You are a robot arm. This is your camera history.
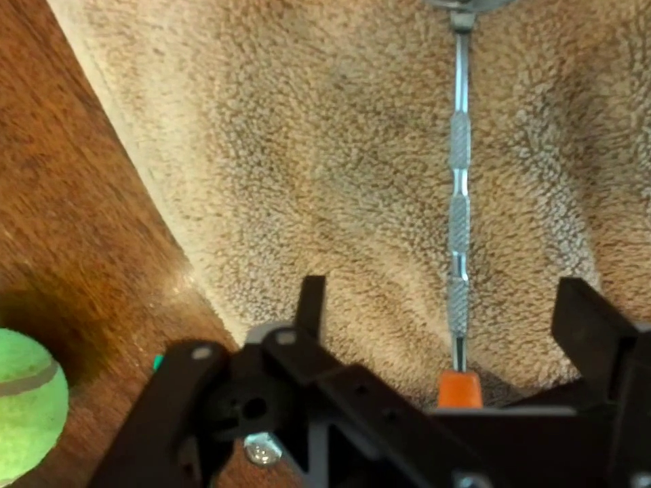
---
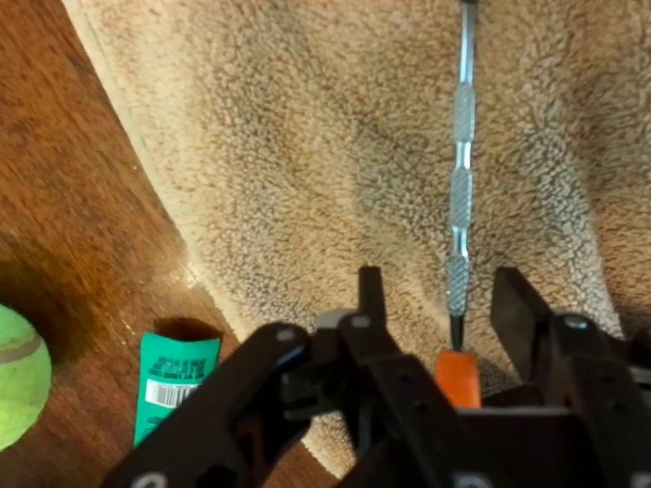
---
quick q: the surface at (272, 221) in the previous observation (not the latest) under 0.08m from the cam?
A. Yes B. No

B

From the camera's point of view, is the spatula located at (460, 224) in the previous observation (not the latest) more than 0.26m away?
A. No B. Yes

A

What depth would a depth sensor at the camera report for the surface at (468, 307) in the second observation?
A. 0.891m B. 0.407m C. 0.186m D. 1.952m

C

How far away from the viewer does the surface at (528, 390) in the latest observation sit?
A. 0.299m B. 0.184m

B

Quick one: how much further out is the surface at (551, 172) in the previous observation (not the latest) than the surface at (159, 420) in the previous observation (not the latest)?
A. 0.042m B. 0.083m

B

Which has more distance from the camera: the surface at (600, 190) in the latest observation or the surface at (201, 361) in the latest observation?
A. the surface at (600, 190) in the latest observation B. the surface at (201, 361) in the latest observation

B

